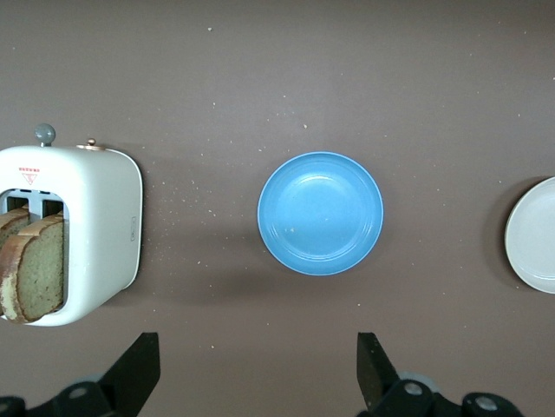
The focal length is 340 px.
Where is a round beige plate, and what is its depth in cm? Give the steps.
Location: (538, 234)
Opposite edges: (529, 190), (529, 285)
Apparent span = 285 - 190 = 95 px
Physical span ≈ 15.8 cm
Depth = focal length · physical span / apparent span = 340 · 15.8 / 95 = 56.5 cm
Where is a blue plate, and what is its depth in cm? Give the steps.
Location: (321, 214)
Opposite edges: (276, 258), (364, 169)
Apparent span = √((364 - 276)² + (258 - 169)²) = 125 px
Physical span ≈ 19.8 cm
Depth = focal length · physical span / apparent span = 340 · 19.8 / 125 = 53.9 cm
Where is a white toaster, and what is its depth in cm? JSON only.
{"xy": [96, 217], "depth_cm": 41.1}
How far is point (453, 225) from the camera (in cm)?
55.9
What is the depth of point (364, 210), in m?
0.542
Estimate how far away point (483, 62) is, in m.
0.522
